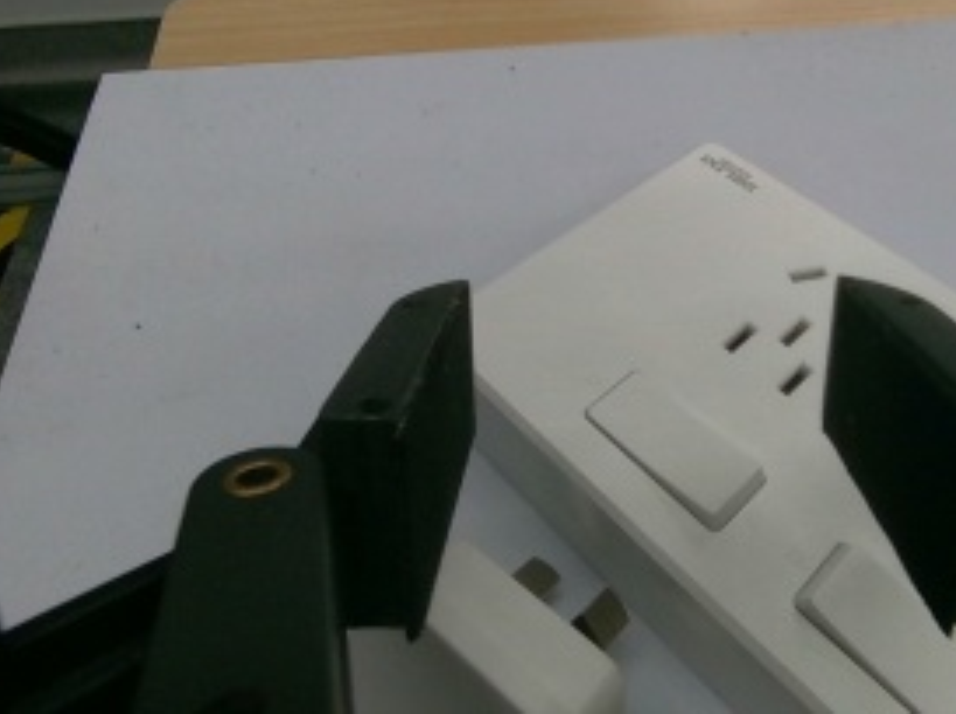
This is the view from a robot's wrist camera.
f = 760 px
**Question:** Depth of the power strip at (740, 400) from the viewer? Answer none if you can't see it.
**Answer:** The camera is 13.5 cm from the power strip at (740, 400).

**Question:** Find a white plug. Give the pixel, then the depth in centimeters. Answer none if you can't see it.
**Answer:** (520, 645), 9.7 cm

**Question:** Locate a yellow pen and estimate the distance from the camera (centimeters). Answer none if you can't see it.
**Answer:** none

